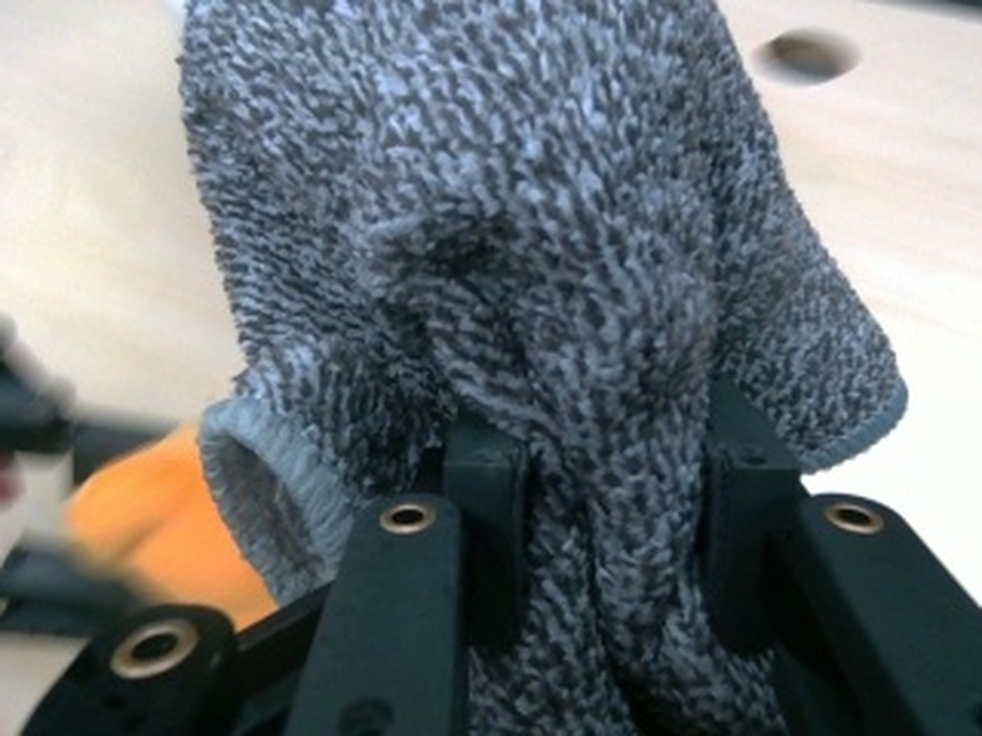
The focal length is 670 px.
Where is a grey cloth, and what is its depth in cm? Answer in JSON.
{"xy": [520, 249], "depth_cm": 7.2}
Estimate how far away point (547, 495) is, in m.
0.083
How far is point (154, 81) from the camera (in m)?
0.394
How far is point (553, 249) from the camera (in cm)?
7.1
